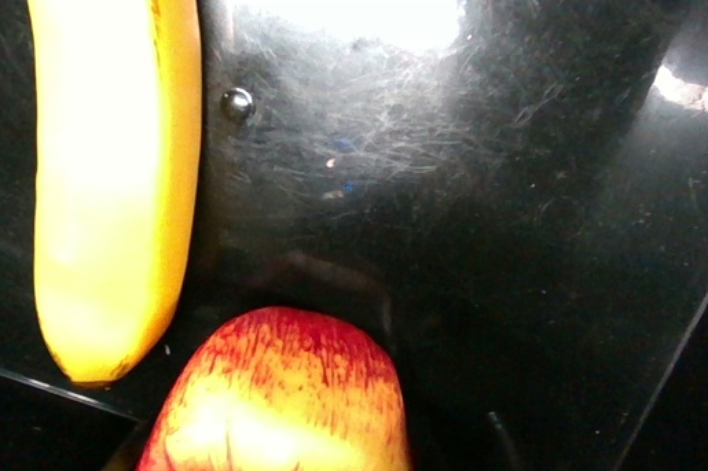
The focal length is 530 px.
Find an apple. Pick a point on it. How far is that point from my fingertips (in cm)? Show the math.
Where the fingertips would meet: at (285, 441), depth ≈ 16.4 cm
Apple: at (277, 462), depth ≈ 10.5 cm
Ahead = object depth - fingertip depth = 10.5 - 16.4 = -5.9 cm
Right of the fingertips ≈ 0.2 cm
Down from the fingertips ≈ -1.9 cm
Distance = √(ahead² + right² + down²) = √((-5.9)² + 0.2² + (-1.9)²) = 6.2 cm
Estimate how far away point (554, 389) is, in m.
0.166
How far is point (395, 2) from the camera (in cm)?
14.4
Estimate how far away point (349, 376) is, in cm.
12.2
